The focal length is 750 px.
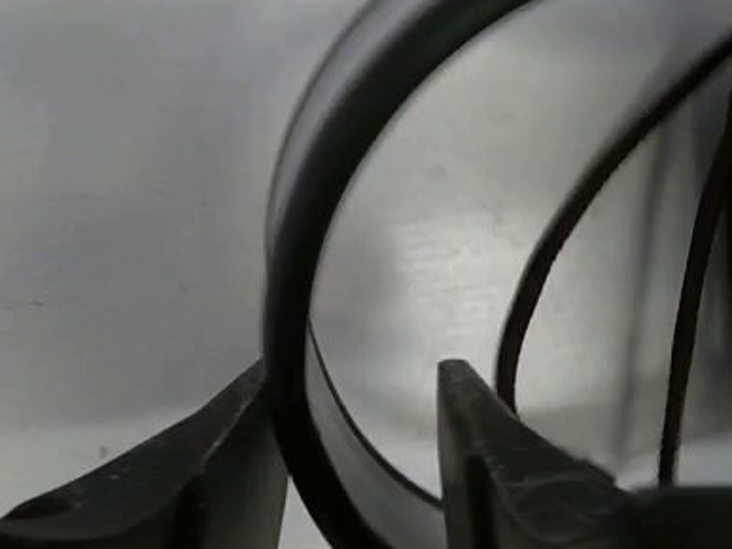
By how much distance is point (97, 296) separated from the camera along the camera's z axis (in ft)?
0.55

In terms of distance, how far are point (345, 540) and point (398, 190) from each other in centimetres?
7.7

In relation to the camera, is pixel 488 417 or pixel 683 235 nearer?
pixel 488 417

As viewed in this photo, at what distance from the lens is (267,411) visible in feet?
0.41

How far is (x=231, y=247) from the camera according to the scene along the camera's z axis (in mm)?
170

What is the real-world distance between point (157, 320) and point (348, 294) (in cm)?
4.5

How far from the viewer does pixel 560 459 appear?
91 millimetres

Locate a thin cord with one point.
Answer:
(558, 237)

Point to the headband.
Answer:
(297, 171)

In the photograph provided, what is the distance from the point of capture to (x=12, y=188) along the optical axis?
0.523 ft

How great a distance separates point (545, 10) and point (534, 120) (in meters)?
0.02

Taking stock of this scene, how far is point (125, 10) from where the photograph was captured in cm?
15.2

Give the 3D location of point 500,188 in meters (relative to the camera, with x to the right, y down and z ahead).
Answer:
(0.032, -0.020, 0.174)

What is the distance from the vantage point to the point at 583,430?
0.20m

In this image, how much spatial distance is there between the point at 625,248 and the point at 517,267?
2.8cm

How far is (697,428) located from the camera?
0.20m

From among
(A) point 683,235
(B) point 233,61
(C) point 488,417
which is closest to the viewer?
(C) point 488,417

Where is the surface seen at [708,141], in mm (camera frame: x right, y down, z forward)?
(83, -32, 178)

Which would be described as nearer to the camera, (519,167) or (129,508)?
(129,508)
